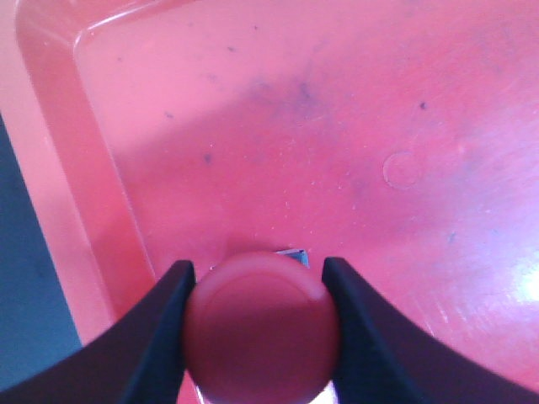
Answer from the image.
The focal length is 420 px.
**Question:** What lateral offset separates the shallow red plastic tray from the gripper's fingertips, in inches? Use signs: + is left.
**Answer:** 1.0

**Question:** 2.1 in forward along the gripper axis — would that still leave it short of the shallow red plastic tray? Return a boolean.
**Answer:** True

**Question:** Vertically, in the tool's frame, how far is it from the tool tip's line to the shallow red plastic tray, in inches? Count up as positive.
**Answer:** 1.0

